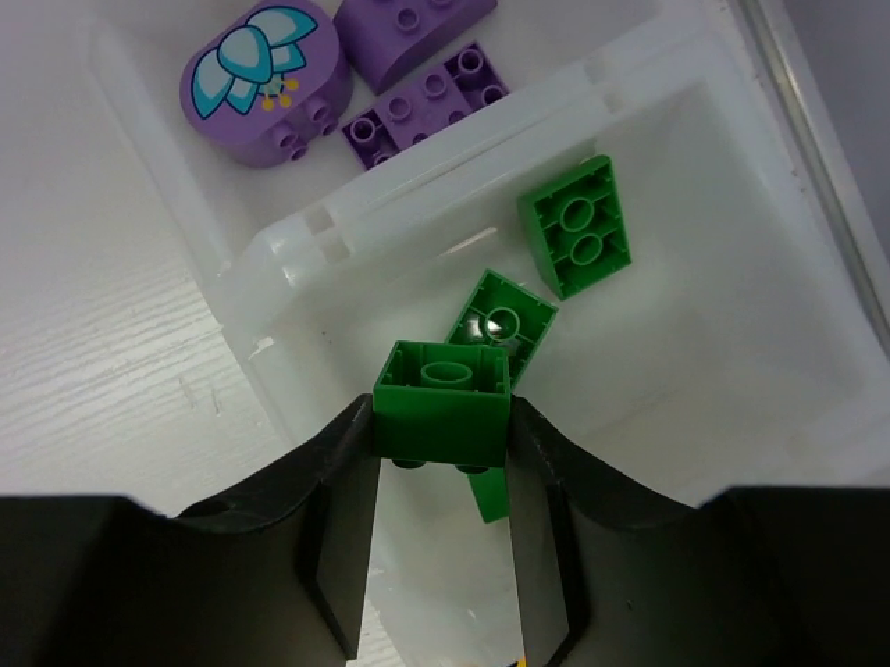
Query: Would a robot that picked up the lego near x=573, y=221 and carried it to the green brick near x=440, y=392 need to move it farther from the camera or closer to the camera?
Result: closer
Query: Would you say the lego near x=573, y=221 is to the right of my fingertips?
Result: yes
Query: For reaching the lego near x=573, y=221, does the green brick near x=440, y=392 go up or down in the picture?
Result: up
